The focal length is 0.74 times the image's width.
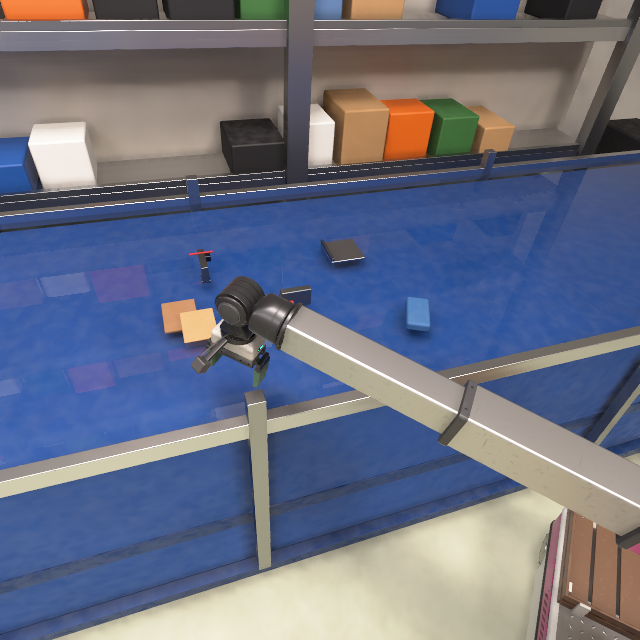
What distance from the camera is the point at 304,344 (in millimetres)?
808

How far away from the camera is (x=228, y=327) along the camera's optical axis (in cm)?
87.3

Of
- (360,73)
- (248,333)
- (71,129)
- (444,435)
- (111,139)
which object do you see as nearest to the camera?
(444,435)

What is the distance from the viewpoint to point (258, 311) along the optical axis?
0.815 metres

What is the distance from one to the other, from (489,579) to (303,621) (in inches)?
25.00

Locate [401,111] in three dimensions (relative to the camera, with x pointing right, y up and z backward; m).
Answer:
(0.392, 1.003, -2.307)

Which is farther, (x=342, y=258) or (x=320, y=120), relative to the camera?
(x=320, y=120)

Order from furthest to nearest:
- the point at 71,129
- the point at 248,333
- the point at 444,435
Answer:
the point at 71,129
the point at 248,333
the point at 444,435

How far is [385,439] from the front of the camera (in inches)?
52.83

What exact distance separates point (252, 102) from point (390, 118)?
662 mm

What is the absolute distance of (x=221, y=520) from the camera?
134.2 cm

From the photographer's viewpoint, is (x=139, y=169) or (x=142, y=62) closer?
(x=142, y=62)

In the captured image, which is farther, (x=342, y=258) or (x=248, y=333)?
(x=342, y=258)

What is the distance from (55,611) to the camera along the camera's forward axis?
4.559 ft

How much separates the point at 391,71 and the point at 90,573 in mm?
2428

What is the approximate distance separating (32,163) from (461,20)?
6.260ft

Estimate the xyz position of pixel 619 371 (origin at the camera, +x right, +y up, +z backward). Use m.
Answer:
(0.957, -0.165, -1.533)

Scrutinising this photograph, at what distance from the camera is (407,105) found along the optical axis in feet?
7.802

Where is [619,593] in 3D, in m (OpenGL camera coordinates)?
(0.851, -0.777, -1.362)

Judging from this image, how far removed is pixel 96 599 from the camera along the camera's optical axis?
1421mm

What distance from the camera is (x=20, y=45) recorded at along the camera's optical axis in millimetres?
1616

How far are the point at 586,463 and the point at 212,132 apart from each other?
215.0cm

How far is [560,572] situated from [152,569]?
1191 mm
